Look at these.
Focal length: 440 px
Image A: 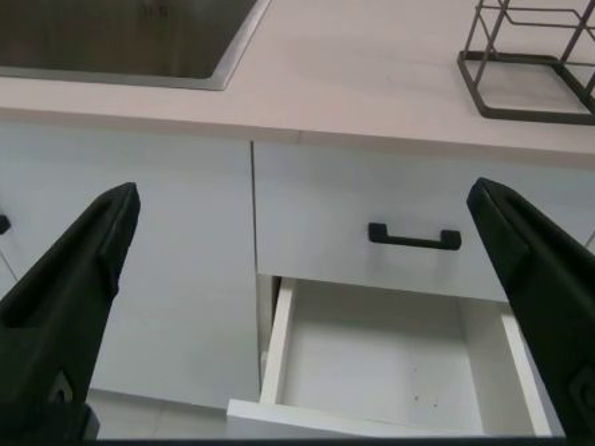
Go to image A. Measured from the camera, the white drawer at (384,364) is 690 millimeters away.
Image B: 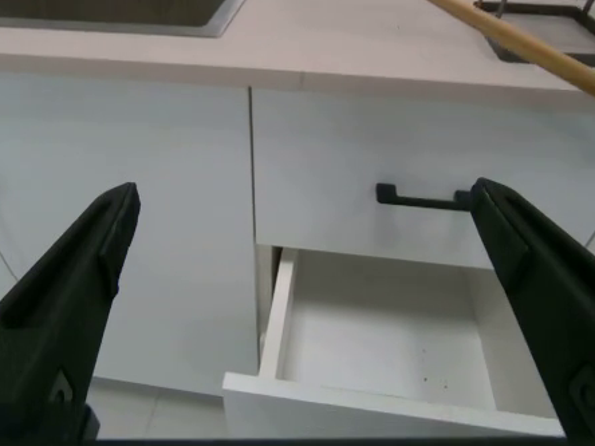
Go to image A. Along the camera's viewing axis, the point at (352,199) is 485 millimeters out.
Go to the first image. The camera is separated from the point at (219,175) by 479 millimeters.
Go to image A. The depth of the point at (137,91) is 465 millimeters.
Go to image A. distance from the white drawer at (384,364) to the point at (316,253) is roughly 257 millimeters
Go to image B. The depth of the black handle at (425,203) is 455 millimeters.
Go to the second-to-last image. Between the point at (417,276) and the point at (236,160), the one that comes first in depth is the point at (236,160).
